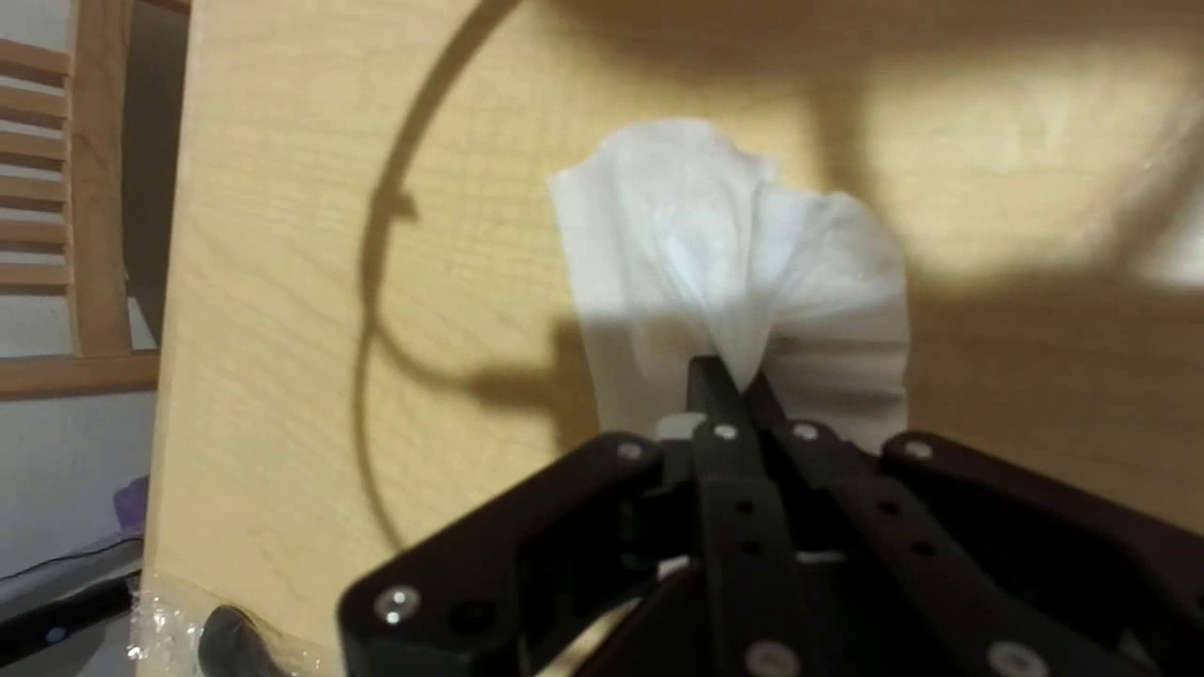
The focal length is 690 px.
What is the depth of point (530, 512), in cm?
10.3
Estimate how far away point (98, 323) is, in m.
0.822
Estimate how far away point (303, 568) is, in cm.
26.5
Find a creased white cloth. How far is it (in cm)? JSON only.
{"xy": [734, 266], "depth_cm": 14.9}
